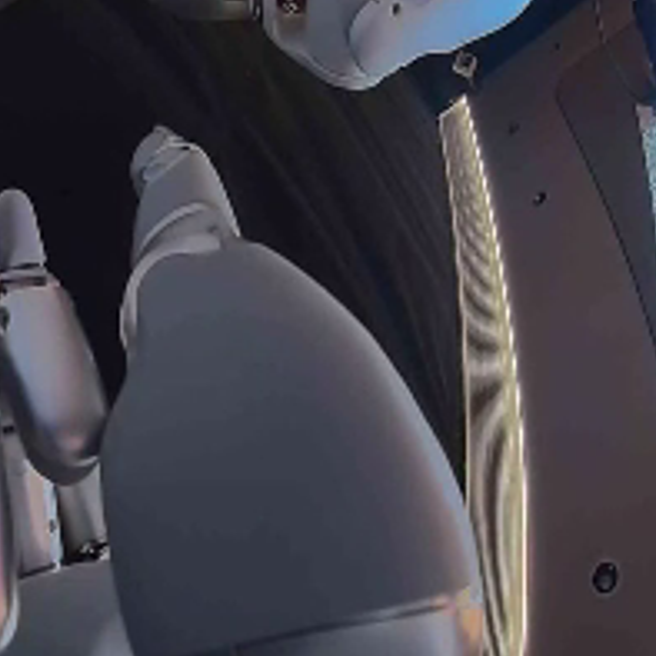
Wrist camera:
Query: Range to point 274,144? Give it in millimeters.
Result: 1073 mm
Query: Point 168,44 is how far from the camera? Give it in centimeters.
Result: 82.8 cm
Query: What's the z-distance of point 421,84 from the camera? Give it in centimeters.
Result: 261.3 cm
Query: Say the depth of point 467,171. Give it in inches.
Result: 92.0 in
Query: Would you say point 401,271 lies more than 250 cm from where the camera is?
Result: no
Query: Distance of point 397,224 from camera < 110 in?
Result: yes
